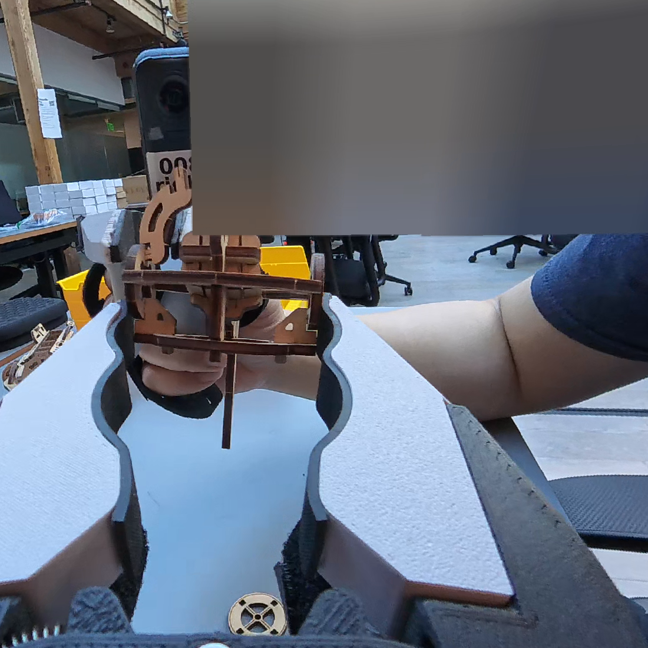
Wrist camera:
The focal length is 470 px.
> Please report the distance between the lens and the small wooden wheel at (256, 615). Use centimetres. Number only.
23.3
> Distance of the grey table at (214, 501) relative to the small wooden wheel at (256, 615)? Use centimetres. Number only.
9.7
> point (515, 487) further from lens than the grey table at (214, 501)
No.
